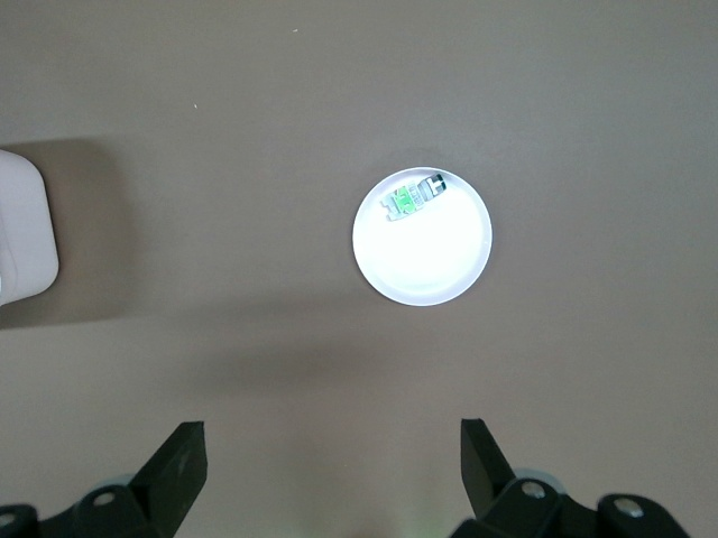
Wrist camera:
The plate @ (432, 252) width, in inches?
approx. 7.3 inches
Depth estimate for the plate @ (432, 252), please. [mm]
approx. 593 millimetres
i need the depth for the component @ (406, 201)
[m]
approx. 0.559 metres
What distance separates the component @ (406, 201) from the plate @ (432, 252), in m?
approx. 0.083 metres
